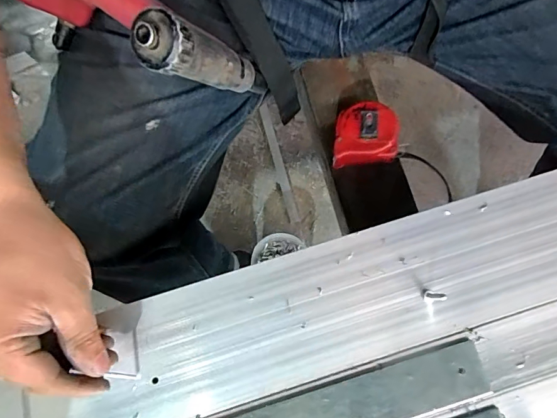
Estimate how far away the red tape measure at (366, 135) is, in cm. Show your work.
Endpoints: (364, 101), (364, 165)
Actual size ≈ 6.9 cm
Size in the image = 165 - 101 = 64 px
Focal length ≈ 390 px
Distance = focal length × actual size / size in the image = 390 × 6.9 / 64 = 42.0 cm
